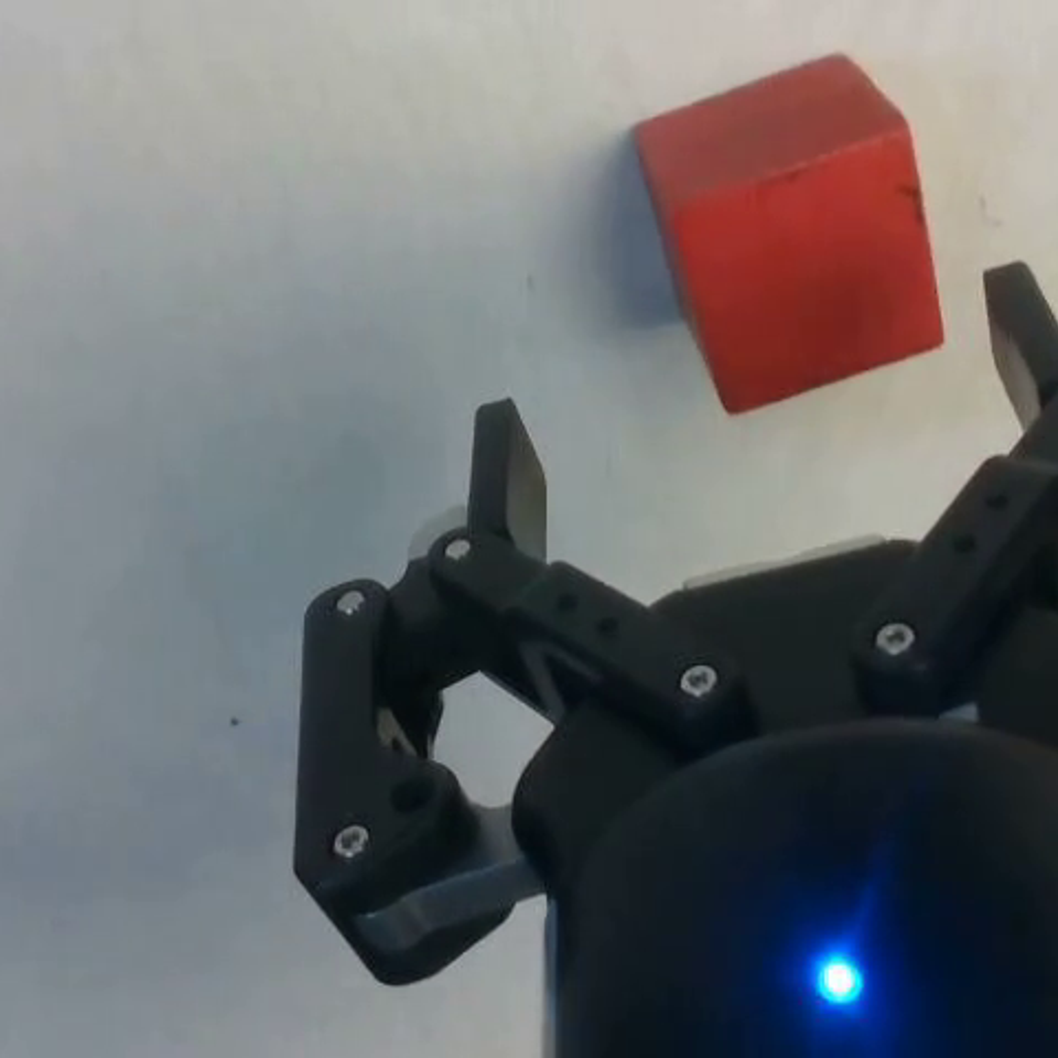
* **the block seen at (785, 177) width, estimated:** 0.049m
